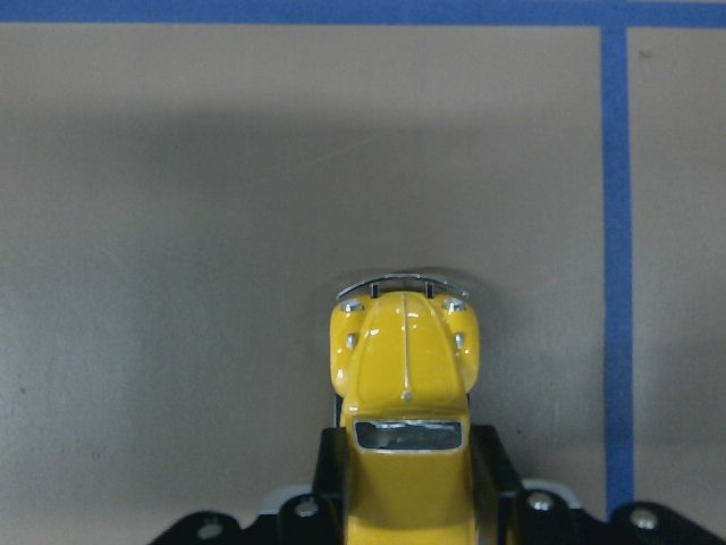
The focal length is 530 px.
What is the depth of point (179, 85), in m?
0.19
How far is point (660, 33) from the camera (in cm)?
19.3
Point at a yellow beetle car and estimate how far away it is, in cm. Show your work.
Position in the image: (404, 345)
Edge pixels: (339, 409), (467, 409)
Apparent span = 467 − 339 = 128 px
Physical span ≈ 3.6 cm
Distance from the camera = focal length × physical span / apparent span = 530 × 3.6 / 128 = 14.9 cm
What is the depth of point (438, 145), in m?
0.19
